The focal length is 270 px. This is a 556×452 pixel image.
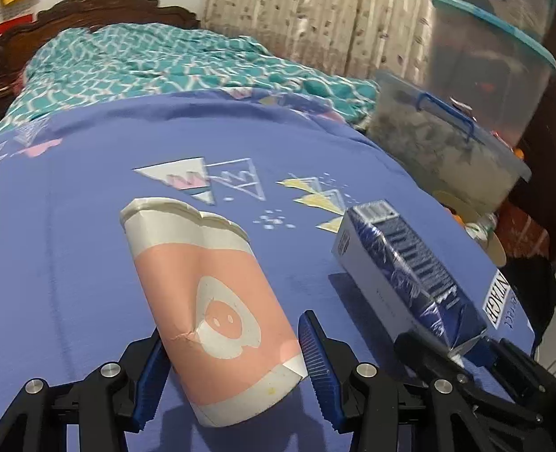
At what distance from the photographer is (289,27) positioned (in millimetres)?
1393

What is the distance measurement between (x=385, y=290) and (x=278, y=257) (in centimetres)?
9.9

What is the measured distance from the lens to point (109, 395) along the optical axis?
0.054 m

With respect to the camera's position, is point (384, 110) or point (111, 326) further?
point (384, 110)

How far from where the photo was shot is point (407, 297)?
141mm

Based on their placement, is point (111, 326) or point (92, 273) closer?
point (111, 326)

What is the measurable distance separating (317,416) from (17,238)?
28.2 cm

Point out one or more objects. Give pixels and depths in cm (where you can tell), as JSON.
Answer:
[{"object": "blue bedsheet", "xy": [2, 265]}, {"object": "pink paper cup", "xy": [209, 310], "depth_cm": 8.8}]

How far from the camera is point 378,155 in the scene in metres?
0.498

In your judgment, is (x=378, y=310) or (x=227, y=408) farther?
(x=378, y=310)

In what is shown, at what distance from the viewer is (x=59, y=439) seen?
4.0cm

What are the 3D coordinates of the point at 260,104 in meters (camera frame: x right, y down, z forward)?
(-0.030, -0.254, 0.532)

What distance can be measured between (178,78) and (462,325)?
848 millimetres

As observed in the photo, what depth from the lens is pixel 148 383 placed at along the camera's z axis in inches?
2.64

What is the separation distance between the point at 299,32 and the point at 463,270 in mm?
1662

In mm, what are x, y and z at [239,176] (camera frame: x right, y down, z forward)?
(-45, -60, 320)

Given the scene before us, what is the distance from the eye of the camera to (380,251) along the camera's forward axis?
0.532 ft

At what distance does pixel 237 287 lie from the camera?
104mm
